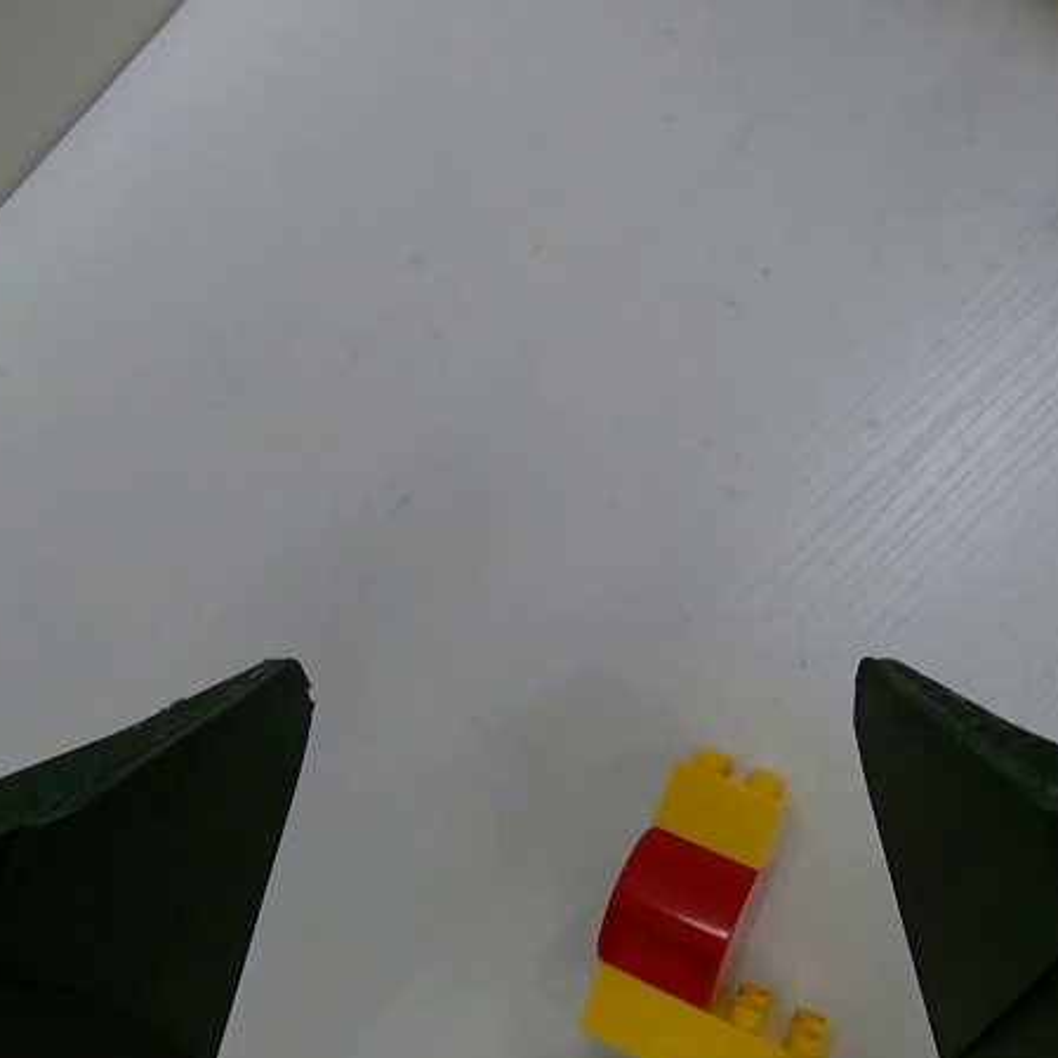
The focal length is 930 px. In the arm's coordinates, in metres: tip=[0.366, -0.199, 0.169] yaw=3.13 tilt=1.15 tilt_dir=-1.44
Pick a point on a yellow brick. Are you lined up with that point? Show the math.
Yellow brick: pixel (726, 814)
Spot straight below the gripper: (737, 740)
Offset right in the image ≈ 0.003 m
Offset up in the image ≈ -0.022 m
Image right, in the arm's axes = (cos(yaw), sin(yaw)) = (cos(3.13), sin(3.13)) = (-1.000, 0.012)
Image up, in the arm's axes = (-sin(yaw), cos(yaw)) = (-0.012, -1.000)
Move = offset right × image right + offset up × image up = 0.003 × (-1.000, 0.012) + (-0.022) × (-0.012, -1.000) = (-0.003, 0.022) m
Goal = tip + move = (0.366, -0.199) + (-0.003, 0.022) = (0.363, -0.177) m
Distance to move = √((-0.003)² + 0.022²) = 0.022 m
Lined up (within 0.02 m)? 0.022 ≥ 0.02, so no
